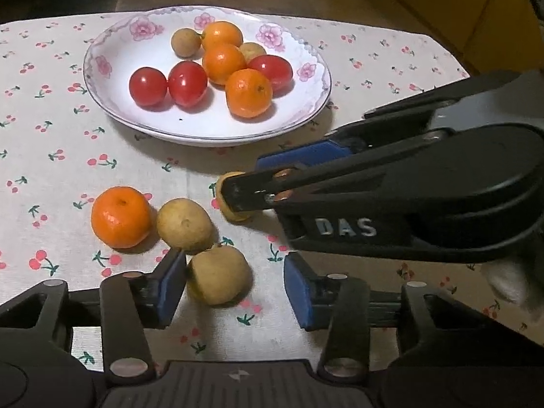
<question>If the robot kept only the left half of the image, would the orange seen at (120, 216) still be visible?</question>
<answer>Yes.</answer>
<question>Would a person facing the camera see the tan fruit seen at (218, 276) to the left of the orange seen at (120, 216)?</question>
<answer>Yes.</answer>
